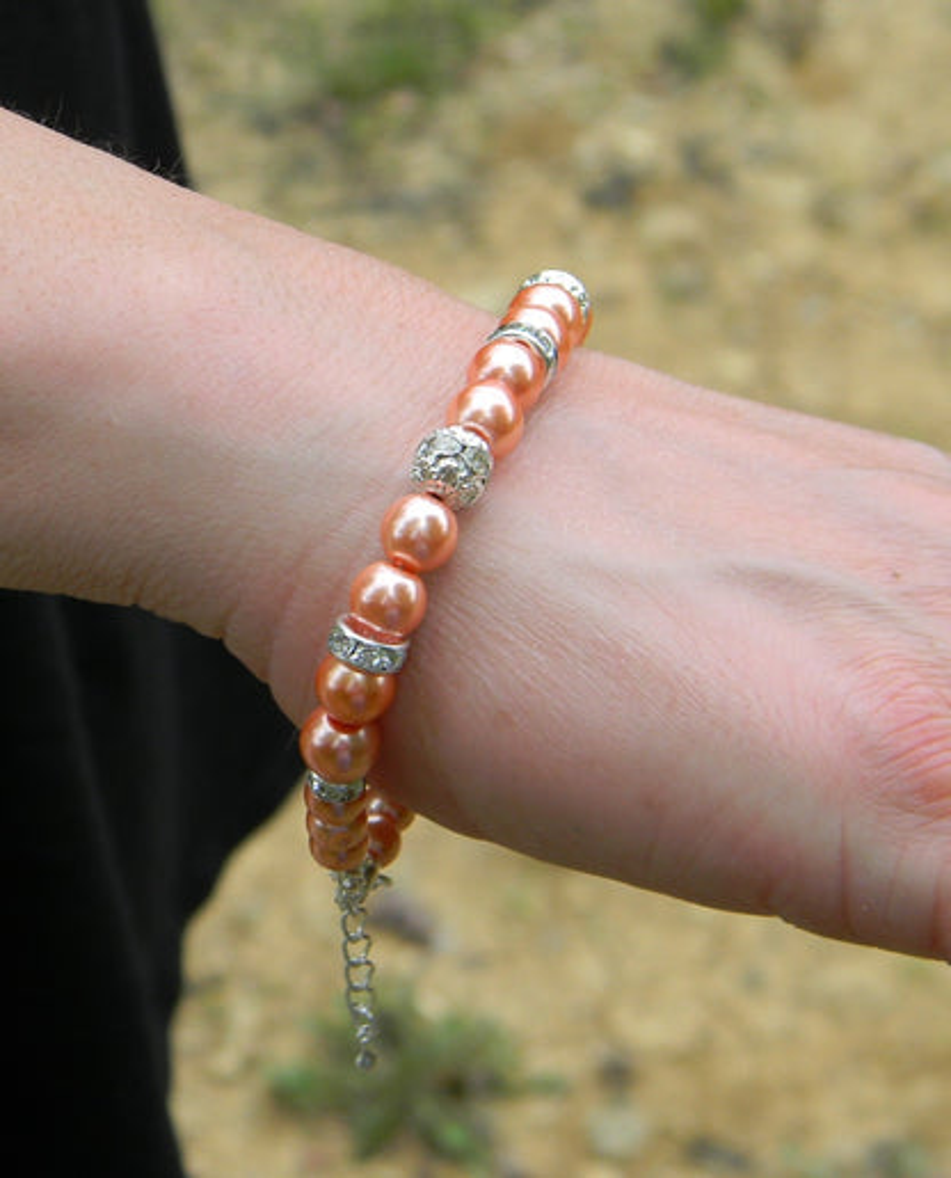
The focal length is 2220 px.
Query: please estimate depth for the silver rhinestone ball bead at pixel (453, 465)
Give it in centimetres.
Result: 23.2
